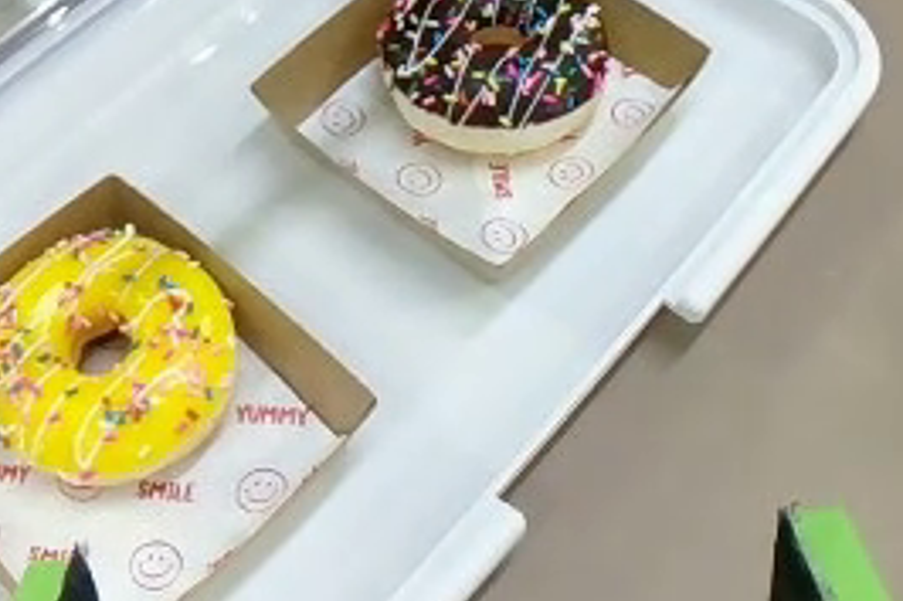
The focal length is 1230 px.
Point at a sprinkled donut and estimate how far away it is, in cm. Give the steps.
Pixel: (490, 45)
Endpoints: (381, 56), (605, 56)
Apparent size = 605 - 381 = 224 px
Actual size: about 9.0 cm
Distance from the camera = focal length * actual size / apparent size = 1230 * 9.0 / 224 = 49.4 cm
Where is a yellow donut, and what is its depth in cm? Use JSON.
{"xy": [137, 419], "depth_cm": 40.0}
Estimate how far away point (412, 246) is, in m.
0.48
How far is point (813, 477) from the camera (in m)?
0.42
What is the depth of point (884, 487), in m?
0.42
